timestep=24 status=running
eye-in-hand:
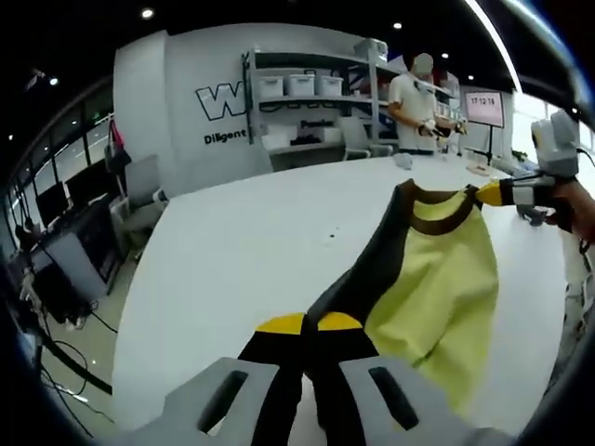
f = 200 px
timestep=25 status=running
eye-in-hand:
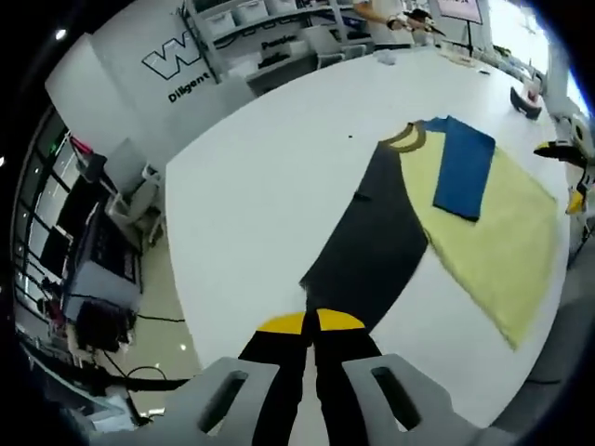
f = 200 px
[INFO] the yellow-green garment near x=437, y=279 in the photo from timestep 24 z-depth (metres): 0.173
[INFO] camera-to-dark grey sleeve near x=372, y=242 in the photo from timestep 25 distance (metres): 0.261
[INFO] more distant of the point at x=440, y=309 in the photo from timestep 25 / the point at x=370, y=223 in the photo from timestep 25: point at x=370, y=223 in the photo from timestep 25
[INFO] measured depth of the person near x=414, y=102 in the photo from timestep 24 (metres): 1.112
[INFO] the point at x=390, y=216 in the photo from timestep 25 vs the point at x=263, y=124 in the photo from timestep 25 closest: point at x=390, y=216 in the photo from timestep 25
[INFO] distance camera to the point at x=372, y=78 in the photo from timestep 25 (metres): 0.583
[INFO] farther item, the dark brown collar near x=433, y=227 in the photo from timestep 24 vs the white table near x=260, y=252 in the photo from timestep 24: white table
